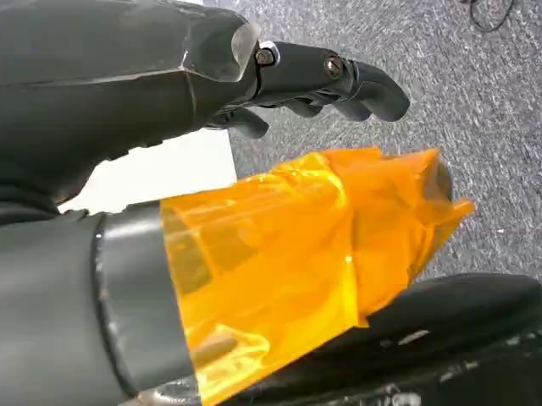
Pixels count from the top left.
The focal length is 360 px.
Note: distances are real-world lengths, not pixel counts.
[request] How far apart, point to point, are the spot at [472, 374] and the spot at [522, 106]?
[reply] 546 mm
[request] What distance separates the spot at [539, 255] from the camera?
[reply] 442 mm
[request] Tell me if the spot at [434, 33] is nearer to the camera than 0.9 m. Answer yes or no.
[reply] yes
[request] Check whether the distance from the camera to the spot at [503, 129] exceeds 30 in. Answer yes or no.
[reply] no
